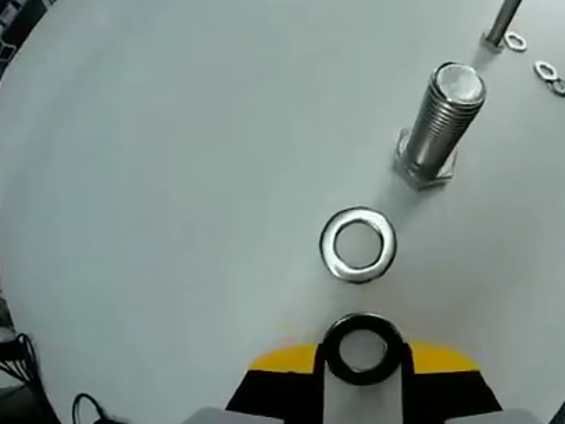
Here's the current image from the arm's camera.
The camera sees the white round table at (200, 128) at a depth of 173 mm.
The big threaded stud at (442, 123) has a depth from the camera of 82 mm.
The camera sees the silver washer at (360, 245) at a depth of 134 mm.
The range from the camera to point (292, 149) is 154 mm.
The estimated distance from the silver washer at (360, 245) to the thinner bolt at (507, 13) is 163 mm.
Comparing point (539, 96) with point (215, 10), the object at greater depth is point (215, 10).
